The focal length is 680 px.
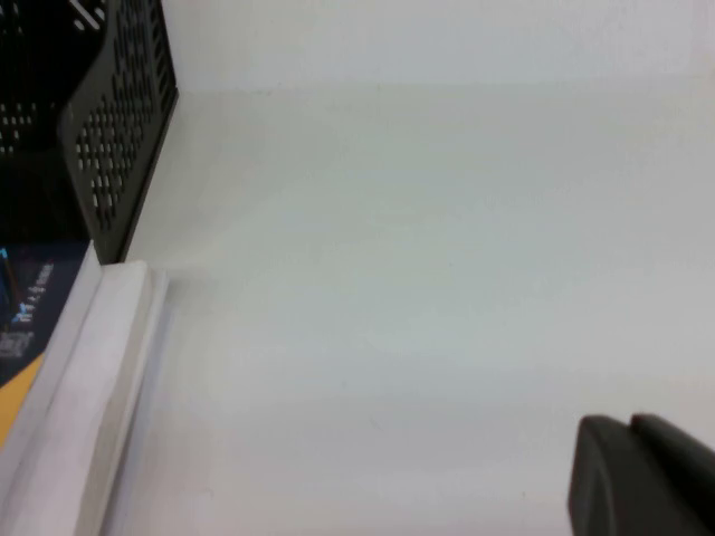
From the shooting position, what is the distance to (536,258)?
0.390 m

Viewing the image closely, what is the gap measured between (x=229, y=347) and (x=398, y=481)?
110 millimetres

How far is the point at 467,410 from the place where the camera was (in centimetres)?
30.5

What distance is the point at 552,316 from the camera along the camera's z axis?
352 millimetres

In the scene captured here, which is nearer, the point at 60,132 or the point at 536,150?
the point at 60,132

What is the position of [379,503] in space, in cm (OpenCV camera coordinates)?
(0.9, 8.7, 26.9)

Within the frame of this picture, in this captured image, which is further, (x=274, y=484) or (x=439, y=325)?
(x=439, y=325)

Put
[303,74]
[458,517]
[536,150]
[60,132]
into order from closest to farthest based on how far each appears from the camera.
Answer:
[458,517], [60,132], [536,150], [303,74]

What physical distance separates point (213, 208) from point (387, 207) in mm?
110

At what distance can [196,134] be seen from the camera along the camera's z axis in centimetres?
50.9

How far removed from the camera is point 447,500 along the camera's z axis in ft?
0.886

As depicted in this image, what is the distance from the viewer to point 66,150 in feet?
1.022

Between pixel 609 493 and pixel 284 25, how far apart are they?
0.513 meters

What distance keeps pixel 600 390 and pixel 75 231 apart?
0.857 feet

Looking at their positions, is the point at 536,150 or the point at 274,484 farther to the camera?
the point at 536,150

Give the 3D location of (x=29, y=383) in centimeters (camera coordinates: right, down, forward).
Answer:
(-12.7, 3.9, 26.7)

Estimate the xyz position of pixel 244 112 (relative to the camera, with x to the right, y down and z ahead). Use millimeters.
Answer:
(-88, -134, 535)

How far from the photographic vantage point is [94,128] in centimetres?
35.6

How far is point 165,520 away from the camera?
26.3cm

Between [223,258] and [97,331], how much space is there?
0.371ft

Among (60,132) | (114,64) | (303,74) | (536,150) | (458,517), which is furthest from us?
(303,74)

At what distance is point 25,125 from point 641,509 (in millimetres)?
531

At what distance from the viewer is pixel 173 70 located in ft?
1.828
